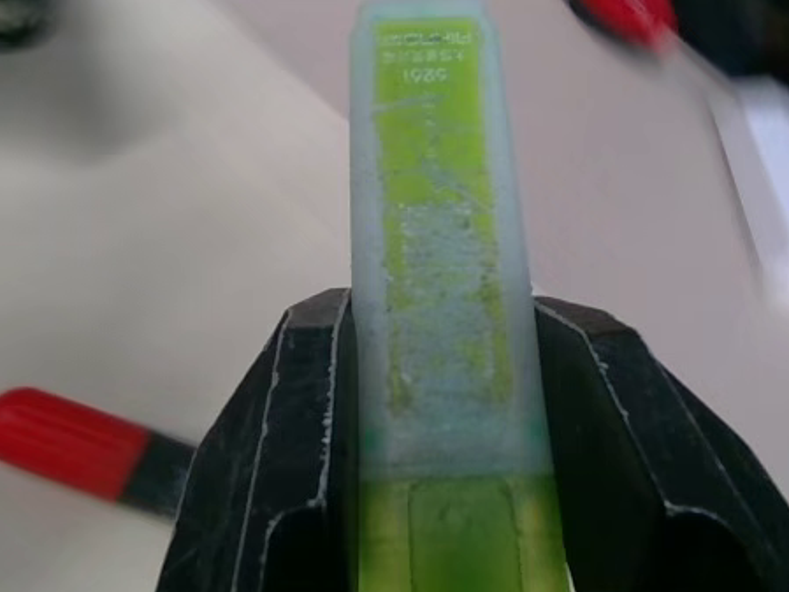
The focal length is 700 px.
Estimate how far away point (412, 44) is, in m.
0.11
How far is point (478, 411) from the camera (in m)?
0.08
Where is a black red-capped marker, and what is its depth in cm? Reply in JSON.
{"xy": [83, 448], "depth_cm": 16.0}
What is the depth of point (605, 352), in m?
0.07
